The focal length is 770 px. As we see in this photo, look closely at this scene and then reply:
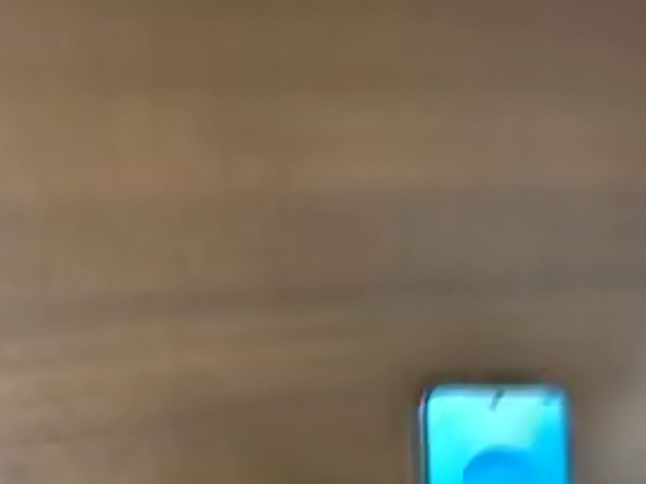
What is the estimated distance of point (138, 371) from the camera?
296 mm

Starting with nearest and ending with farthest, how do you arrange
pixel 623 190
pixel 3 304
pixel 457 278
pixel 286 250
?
pixel 3 304, pixel 286 250, pixel 457 278, pixel 623 190

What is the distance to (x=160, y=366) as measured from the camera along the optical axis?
0.984ft

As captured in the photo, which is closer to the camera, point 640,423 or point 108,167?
point 108,167

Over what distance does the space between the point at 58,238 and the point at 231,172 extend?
0.078m

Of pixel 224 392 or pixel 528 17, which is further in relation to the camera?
pixel 528 17

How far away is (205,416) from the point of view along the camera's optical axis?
0.302m

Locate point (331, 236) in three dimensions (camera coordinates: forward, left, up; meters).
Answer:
(0.338, -0.003, 0.002)

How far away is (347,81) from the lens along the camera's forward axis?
1.171 ft

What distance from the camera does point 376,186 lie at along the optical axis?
0.351 meters

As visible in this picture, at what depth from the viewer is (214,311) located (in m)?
0.313

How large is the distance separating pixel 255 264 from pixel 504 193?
0.128 meters

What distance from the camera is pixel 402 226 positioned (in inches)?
13.83

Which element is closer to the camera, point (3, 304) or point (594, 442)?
point (3, 304)

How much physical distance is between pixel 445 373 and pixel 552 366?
55mm

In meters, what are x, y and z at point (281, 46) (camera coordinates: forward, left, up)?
(0.349, 0.020, 0.088)

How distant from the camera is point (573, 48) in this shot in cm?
40.7

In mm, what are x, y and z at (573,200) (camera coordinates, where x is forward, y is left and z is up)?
(387, -119, 20)

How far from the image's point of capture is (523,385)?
356 mm

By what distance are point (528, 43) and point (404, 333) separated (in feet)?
0.535

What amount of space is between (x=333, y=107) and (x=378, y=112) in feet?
0.072

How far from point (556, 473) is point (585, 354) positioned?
0.059 m

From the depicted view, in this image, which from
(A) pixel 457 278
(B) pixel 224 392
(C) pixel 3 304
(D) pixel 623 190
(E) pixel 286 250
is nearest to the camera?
(C) pixel 3 304
